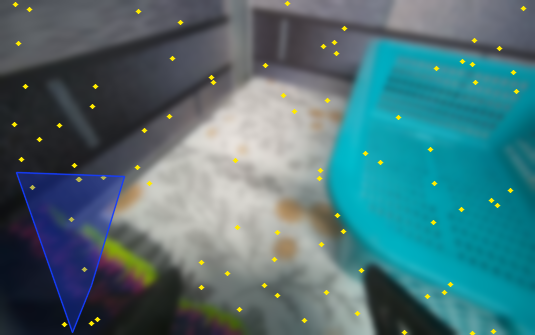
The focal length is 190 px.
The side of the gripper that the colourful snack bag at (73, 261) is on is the left.
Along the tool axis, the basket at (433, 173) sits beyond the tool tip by 153 mm.
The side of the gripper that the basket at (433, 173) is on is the right.
